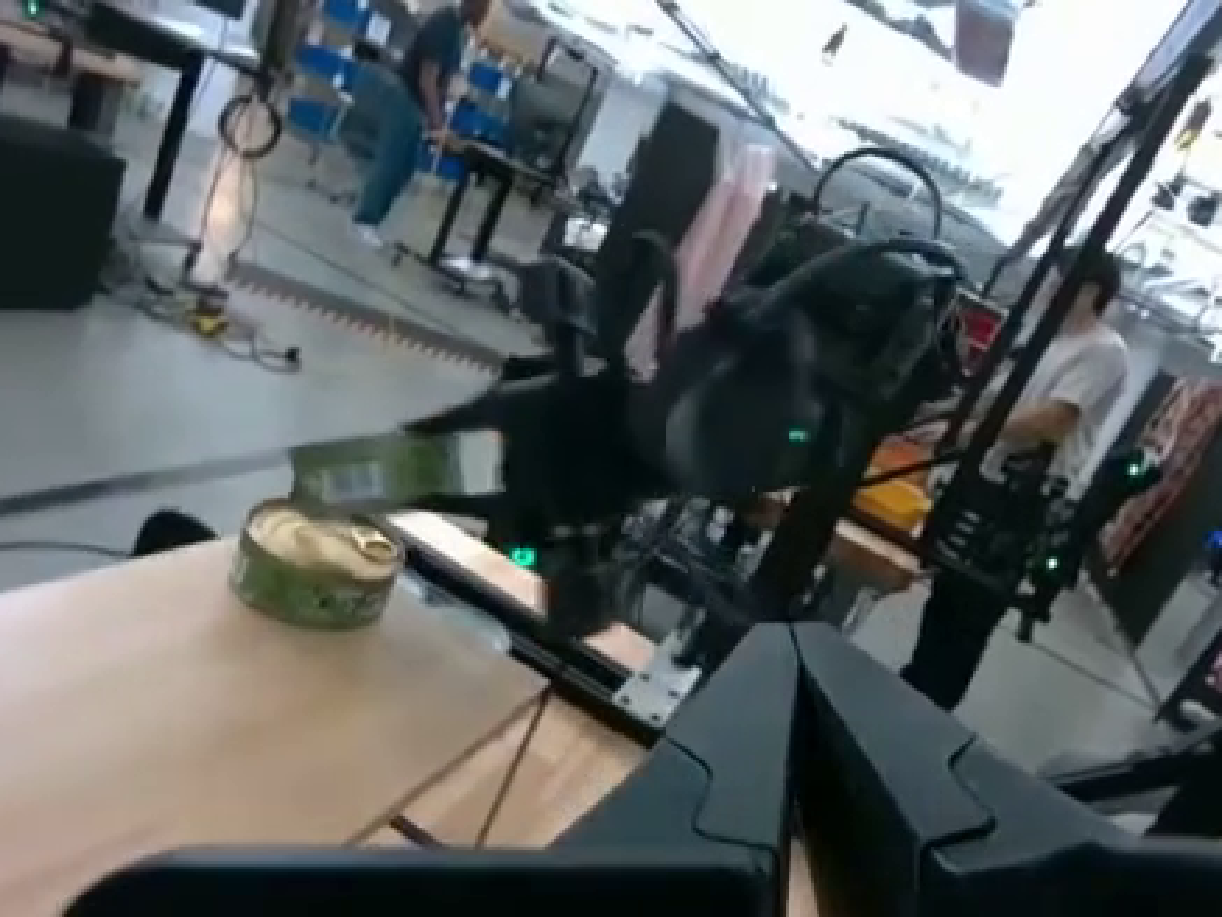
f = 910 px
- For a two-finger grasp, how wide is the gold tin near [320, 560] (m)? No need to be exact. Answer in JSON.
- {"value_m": 0.08}
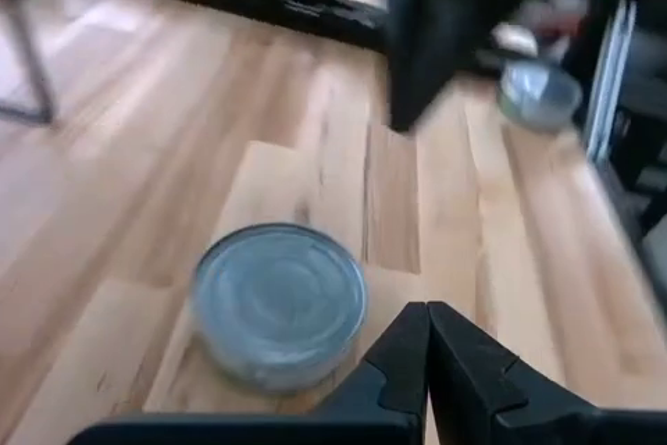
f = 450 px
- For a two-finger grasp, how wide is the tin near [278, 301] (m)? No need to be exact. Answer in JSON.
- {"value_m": 0.08}
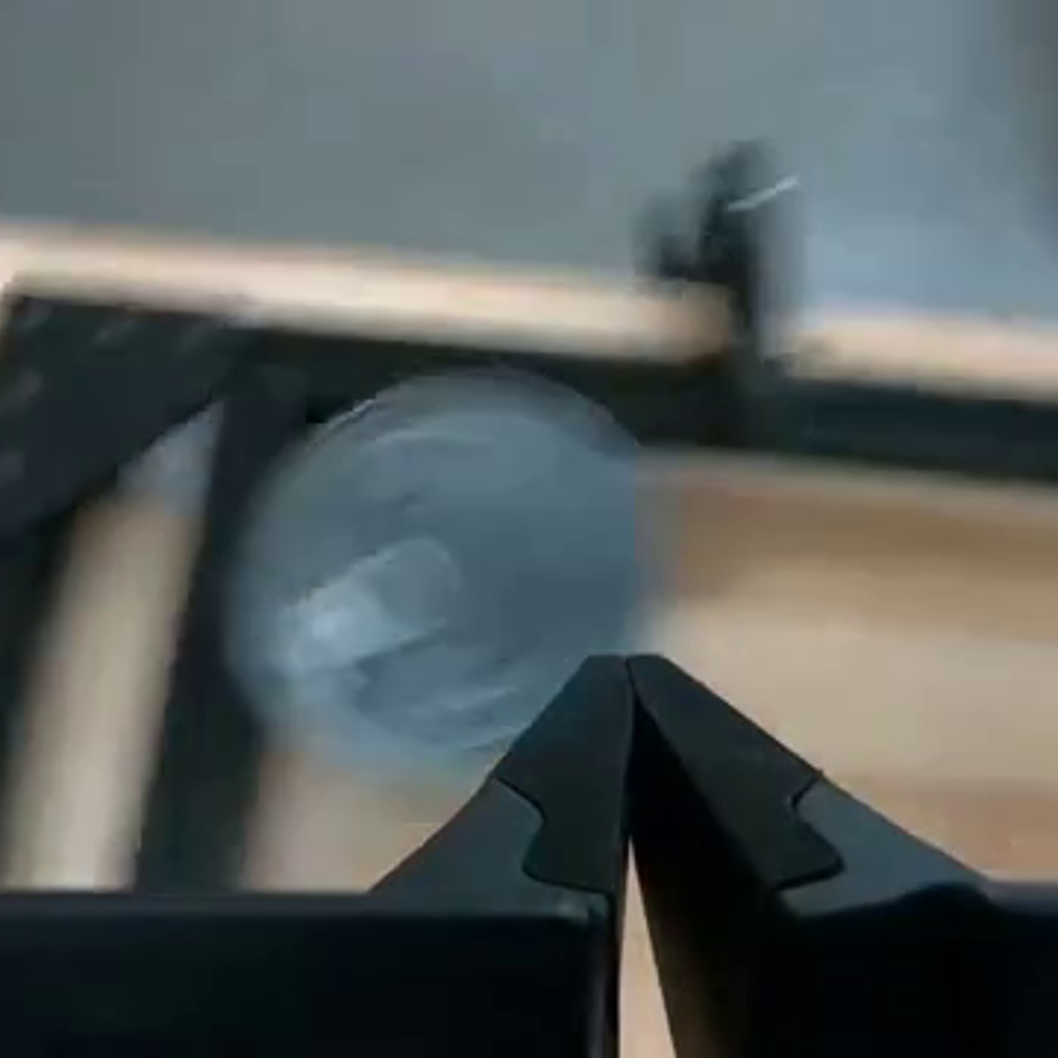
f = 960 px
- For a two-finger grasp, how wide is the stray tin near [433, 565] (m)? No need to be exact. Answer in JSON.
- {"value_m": 0.10}
